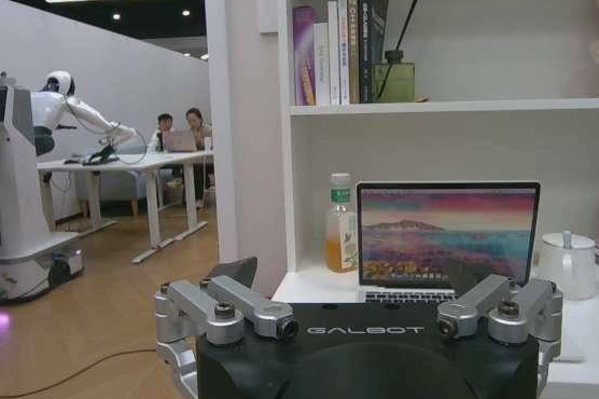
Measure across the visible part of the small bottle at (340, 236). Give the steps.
True size: about 20.3 cm
Endpoints: (340, 174), (340, 272)
Apparent size = 272 - 174 = 98 px
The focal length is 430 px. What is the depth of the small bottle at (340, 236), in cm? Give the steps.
Depth = focal length * true size / apparent size = 430 * 20.3 / 98 = 89.1 cm
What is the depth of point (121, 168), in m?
3.243
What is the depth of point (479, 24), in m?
1.008
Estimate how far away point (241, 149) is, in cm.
112.9
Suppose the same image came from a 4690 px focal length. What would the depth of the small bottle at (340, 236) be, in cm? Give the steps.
Depth = focal length * true size / apparent size = 4690 * 20.3 / 98 = 971.5 cm
